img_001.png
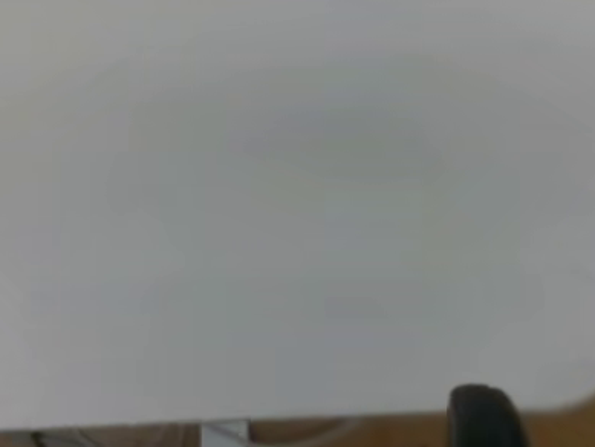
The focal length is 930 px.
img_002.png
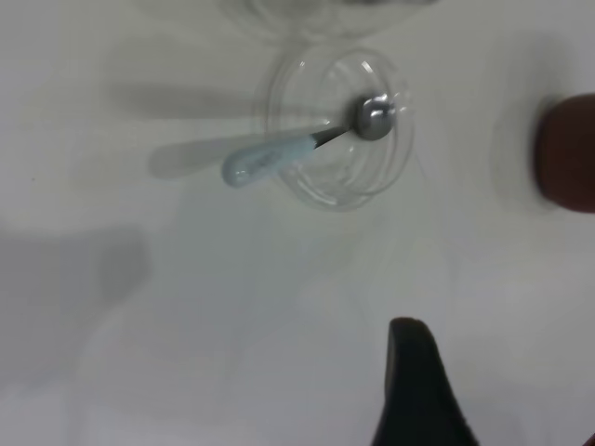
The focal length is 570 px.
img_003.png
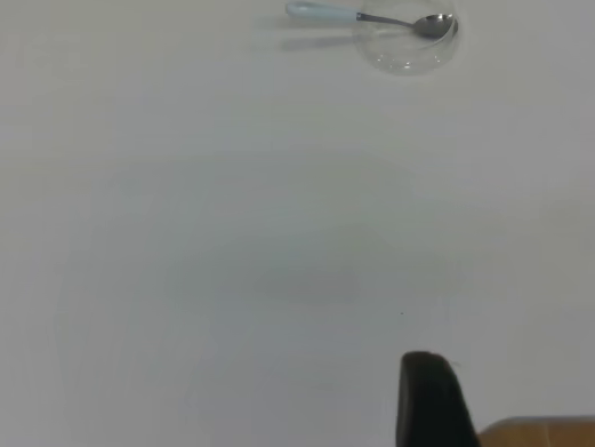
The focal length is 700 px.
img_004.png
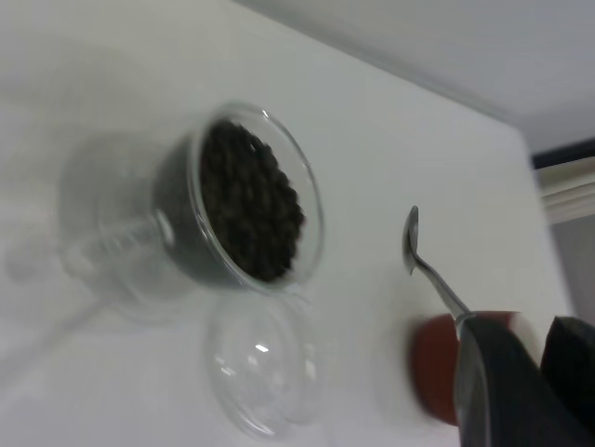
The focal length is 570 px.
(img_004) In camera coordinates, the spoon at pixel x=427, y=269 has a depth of 54 cm.
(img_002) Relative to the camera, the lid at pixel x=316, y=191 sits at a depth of 30 cm.
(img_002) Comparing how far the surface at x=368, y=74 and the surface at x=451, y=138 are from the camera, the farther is the surface at x=451, y=138.
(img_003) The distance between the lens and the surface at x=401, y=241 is 50 cm.
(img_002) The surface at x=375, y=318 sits 34 cm from the camera.
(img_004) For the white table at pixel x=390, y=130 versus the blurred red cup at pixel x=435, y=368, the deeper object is the white table.
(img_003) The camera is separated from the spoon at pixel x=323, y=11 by 60 cm.
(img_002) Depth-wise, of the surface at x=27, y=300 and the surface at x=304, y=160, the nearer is the surface at x=27, y=300.
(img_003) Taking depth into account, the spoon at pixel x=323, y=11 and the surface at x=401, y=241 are 22 cm apart.
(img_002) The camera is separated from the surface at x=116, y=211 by 23 cm.
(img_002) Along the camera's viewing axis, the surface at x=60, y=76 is 22 cm out.
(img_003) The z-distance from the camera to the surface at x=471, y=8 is 60 cm.
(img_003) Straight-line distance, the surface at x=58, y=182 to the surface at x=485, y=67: 34 cm.
